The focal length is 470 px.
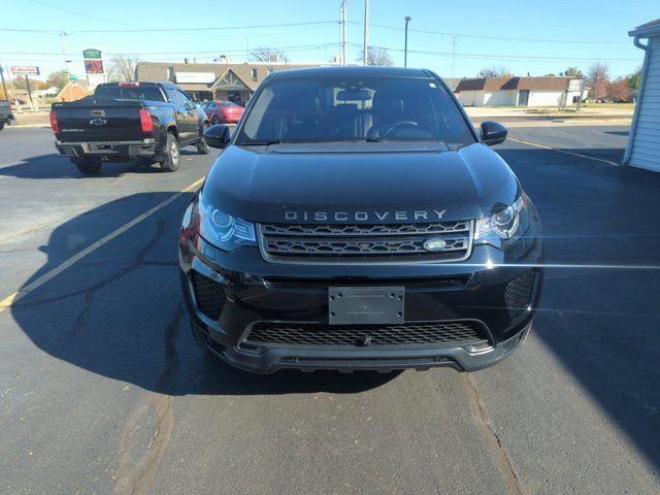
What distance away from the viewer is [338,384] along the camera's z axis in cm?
283

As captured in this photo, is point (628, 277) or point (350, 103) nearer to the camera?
point (350, 103)

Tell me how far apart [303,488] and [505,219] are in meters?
1.58

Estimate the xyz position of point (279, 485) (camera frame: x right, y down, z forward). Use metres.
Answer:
(-0.22, 1.07, 2.11)

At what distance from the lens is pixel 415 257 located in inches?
83.8

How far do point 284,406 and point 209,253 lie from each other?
38.7 inches

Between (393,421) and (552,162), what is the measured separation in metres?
11.2

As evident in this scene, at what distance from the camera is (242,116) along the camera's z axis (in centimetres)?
366

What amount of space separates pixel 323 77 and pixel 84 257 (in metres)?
3.19

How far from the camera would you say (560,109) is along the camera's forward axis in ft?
168

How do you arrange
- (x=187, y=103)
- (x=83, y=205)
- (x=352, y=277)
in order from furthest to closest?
(x=187, y=103), (x=83, y=205), (x=352, y=277)

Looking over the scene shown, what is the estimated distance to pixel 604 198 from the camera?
7.77 m

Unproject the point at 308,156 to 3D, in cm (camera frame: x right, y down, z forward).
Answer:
(-13, -55, 284)

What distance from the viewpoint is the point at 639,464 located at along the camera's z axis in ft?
7.22

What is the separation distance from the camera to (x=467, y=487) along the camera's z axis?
2094 mm

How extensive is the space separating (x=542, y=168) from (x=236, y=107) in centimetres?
2172

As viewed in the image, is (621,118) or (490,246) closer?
(490,246)

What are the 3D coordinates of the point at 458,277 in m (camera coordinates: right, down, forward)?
(0.58, 0.14, 2.14)

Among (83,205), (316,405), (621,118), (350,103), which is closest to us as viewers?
(316,405)

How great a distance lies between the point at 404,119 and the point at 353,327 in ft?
6.51

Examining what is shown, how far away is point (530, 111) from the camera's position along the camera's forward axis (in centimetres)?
4981

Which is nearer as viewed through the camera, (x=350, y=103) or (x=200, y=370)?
(x=200, y=370)

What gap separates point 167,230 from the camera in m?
5.96
